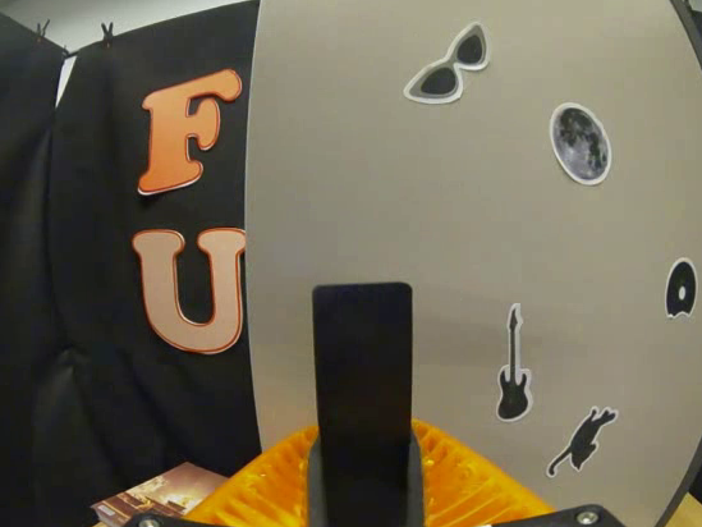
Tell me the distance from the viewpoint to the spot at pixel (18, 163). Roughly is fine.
Somewhere near 73 cm.
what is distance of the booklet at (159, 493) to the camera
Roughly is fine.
Roughly 56 cm.
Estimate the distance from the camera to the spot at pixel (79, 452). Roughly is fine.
The spot at pixel (79, 452) sits about 76 cm away.
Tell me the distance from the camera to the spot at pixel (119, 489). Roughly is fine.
I'd say 81 cm.
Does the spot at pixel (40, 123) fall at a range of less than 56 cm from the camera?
no
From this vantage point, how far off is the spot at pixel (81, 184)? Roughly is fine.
About 84 cm.
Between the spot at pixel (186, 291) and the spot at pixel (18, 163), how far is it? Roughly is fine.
Somewhere around 56 cm.
